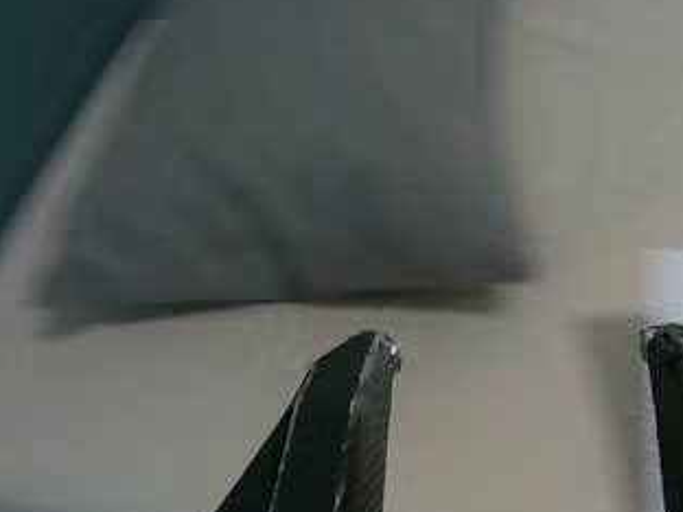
What is the depth value of the spot at (200,206) in centimetres? Number only. 48.5
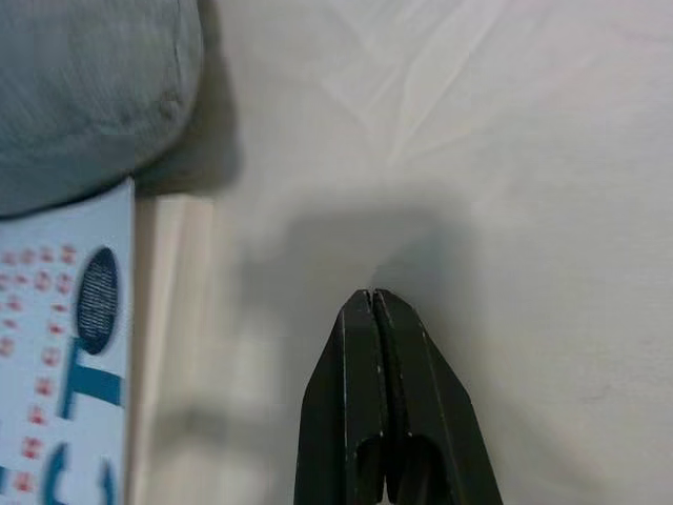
What is the depth value of the spot at (260,119) in centimetres? Number only. 13.4
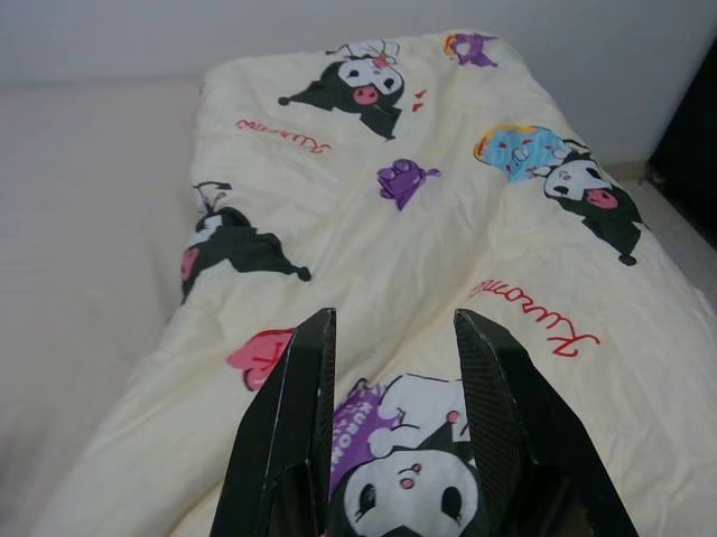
What is the depth value of the spot at (210,65) in centimetres? Number only. 91.7
